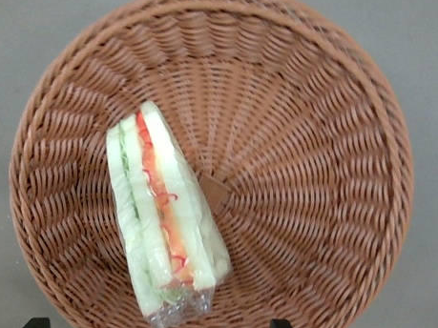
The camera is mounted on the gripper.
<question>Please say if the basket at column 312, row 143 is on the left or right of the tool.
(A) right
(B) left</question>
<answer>A</answer>
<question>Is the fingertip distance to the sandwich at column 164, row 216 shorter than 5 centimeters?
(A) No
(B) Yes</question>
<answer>A</answer>
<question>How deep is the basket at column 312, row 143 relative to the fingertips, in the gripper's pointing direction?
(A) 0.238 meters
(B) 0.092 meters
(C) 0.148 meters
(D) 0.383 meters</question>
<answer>C</answer>
